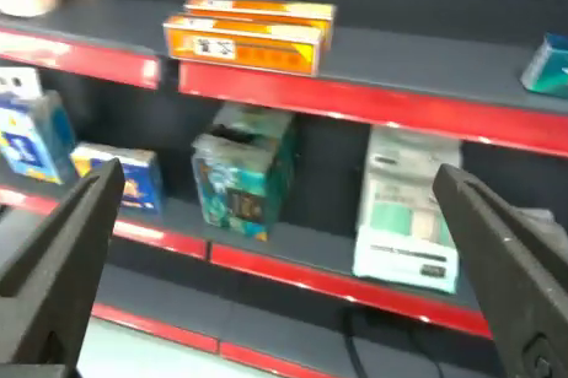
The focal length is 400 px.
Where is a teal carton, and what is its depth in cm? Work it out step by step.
Position in the image: (26, 122)
Opposite edges: (15, 96), (49, 181)
Apparent size = √((49 - 15)² + (181 - 96)²) = 92 px
True size ≈ 18.8 cm
Distance = focal length × true size / apparent size = 400 × 18.8 / 92 = 81.7 cm
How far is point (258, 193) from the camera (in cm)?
68.0
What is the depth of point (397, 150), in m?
0.777
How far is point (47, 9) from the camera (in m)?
0.572
